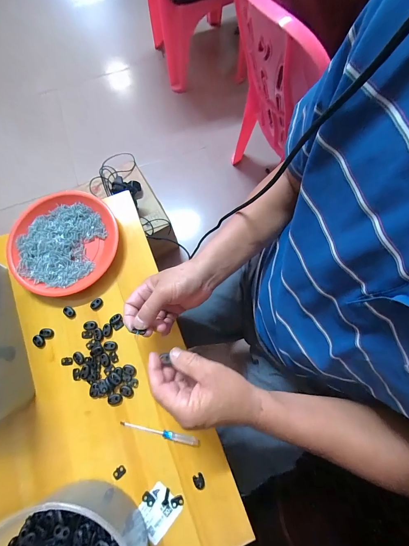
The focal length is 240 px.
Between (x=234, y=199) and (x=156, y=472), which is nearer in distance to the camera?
(x=156, y=472)

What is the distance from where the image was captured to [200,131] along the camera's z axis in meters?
1.130

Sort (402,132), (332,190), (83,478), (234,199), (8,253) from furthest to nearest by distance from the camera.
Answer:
(234,199) > (8,253) > (83,478) > (332,190) > (402,132)

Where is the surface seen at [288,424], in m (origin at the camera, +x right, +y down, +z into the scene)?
(0.093, 0.167, 0.277)

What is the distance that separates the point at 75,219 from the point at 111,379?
0.298 m

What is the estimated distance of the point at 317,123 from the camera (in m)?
0.189

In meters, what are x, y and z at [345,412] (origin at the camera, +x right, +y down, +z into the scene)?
(0.174, 0.171, 0.310)

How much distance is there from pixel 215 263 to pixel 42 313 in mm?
328

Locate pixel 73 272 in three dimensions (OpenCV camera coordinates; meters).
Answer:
(-0.239, -0.004, 0.433)

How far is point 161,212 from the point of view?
2.551 feet

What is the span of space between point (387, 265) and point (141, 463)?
1.387ft

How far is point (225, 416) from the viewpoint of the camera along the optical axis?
267 millimetres

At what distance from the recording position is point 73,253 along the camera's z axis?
17.51 inches

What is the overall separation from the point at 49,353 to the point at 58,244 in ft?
0.625

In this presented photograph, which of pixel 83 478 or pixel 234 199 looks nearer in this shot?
pixel 83 478

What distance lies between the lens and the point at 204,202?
3.926 feet

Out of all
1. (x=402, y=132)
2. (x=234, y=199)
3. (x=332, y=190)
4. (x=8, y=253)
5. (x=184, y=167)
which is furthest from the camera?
(x=234, y=199)

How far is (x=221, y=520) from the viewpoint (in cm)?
35.5

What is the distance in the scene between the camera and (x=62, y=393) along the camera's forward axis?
15.72 inches

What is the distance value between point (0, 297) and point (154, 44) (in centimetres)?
154.2

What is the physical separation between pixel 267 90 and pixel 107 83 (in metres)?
1.334

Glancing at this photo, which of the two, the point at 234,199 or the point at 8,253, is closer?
the point at 8,253

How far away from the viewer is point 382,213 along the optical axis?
0.606ft
